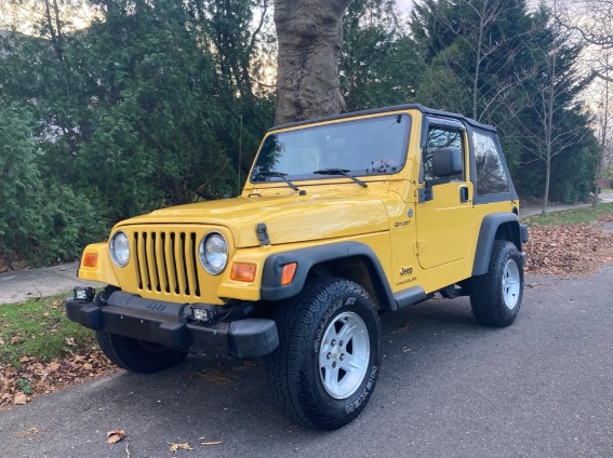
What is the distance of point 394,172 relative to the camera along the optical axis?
4.05 meters

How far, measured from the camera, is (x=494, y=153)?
5623 mm

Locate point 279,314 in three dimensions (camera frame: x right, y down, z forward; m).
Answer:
(-0.16, 0.51, 3.12)

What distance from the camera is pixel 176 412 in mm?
3594

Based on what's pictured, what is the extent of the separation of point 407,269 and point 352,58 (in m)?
10.6

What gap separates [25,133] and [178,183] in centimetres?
360

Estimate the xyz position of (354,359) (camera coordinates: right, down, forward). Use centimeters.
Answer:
(31, 86, 350)

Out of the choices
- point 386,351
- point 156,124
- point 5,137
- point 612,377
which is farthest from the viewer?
point 156,124

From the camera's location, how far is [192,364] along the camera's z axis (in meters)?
4.49

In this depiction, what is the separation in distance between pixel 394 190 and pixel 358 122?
0.77 m

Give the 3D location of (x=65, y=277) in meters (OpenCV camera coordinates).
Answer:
(-3.26, 0.65, 7.20)

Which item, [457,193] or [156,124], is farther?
[156,124]

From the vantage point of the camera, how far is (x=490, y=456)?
9.51 ft

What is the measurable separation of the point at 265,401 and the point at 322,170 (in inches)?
73.5

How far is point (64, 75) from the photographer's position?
8.86 meters

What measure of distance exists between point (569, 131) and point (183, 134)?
14577 mm

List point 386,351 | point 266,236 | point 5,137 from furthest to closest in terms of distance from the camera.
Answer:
point 5,137 → point 386,351 → point 266,236

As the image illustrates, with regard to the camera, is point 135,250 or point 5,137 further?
point 5,137

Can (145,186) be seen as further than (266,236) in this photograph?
Yes

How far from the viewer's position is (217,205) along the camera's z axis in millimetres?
3789

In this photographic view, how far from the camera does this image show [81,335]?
4912 millimetres

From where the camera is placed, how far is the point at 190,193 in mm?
11068

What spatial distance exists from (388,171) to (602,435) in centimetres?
223
